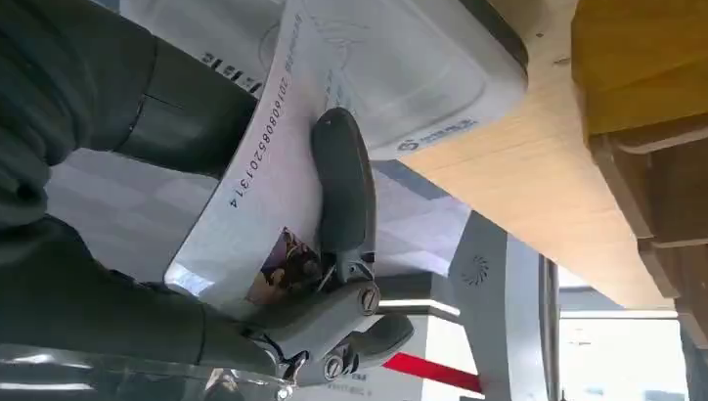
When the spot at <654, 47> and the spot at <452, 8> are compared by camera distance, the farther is the spot at <452, 8>.
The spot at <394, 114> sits 16 centimeters from the camera.
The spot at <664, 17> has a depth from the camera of 10 centimeters.
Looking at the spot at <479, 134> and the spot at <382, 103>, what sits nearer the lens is the spot at <382, 103>.
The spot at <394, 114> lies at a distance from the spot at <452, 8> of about 4 centimeters.
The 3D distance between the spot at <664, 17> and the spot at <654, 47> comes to 1 centimeter.
